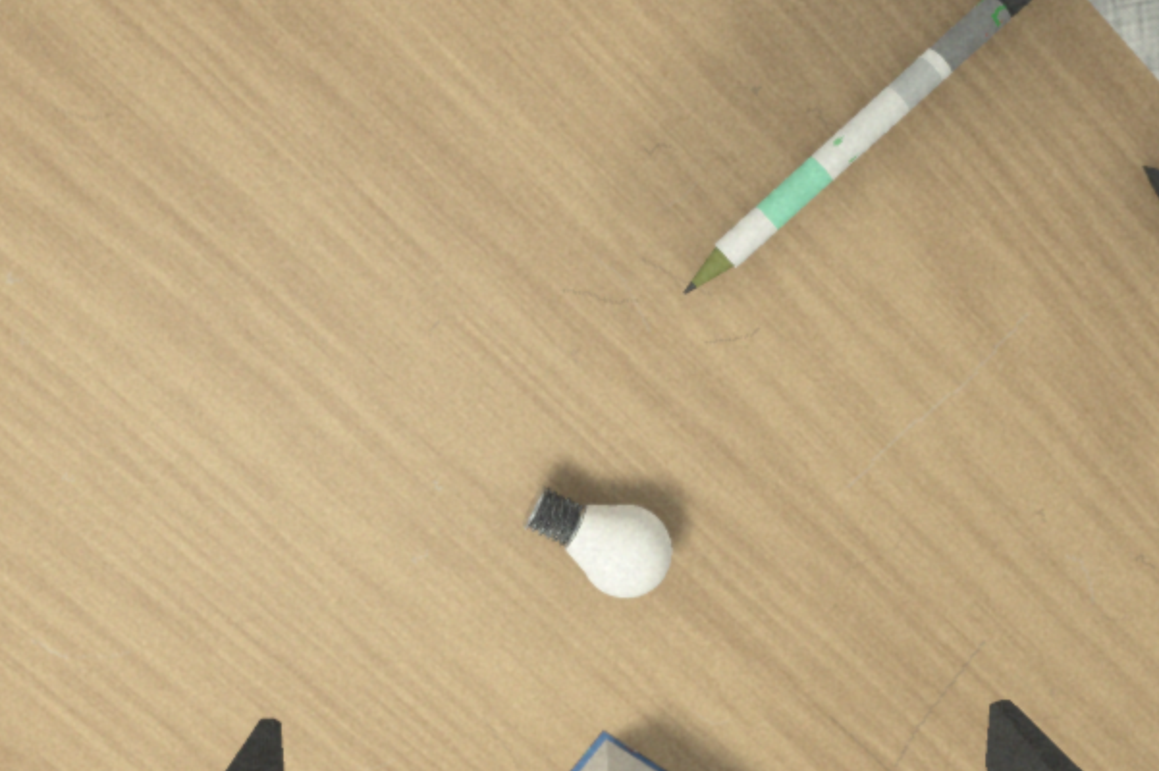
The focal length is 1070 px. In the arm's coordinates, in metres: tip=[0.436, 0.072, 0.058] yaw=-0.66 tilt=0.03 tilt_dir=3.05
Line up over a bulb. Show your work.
Bulb: pixel (606, 540)
Spot straight below the gripper: (608, 432)
Gap right in the picture ≈ -0.002 m
Gap up in the picture ≈ -0.020 m
Picture right, in the arm's axes = (cos(yaw), sin(yaw)) = (cos(-0.66), sin(-0.66)) = (0.790, -0.613)
Picture up, in the arm's axes = (-sin(yaw), cos(yaw)) = (0.613, 0.790)
Move = gap right · picture right + gap up · picture up = -0.002 · (0.790, -0.613) + (-0.020) · (0.613, 0.790) = (-0.014, -0.015) m
Target = tip + move = (0.436, 0.072) + (-0.014, -0.015) = (0.422, 0.057) m
Length of the move = √((-0.014)² + (-0.015)²) = 0.021 m
Lined up before the move (within 0.02 m)? 0.021 ≥ 0.02, so no
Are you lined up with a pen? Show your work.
Pen: pixel (872, 122)
Spot straight below the gripper: (608, 432)
Gap right in the picture ≈ 0.061 m
Gap up in the picture ≈ 0.076 m
Picture right, in the arm's axes = (cos(yaw), sin(yaw)) = (cos(-0.66), sin(-0.66)) = (0.790, -0.613)
Picture up, in the arm's axes = (-sin(yaw), cos(yaw)) = (0.613, 0.790)
Move = gap right · picture right + gap up · picture up = 0.061 · (0.790, -0.613) + 0.076 · (0.613, 0.790) = (0.095, 0.023) m
Target = tip + move = (0.436, 0.072) + (0.095, 0.023) = (0.531, 0.095) m
Length of the move = √(0.095² + 0.023²) = 0.098 m
Lined up (within 0.02 m)? 0.098 ≥ 0.02, so no
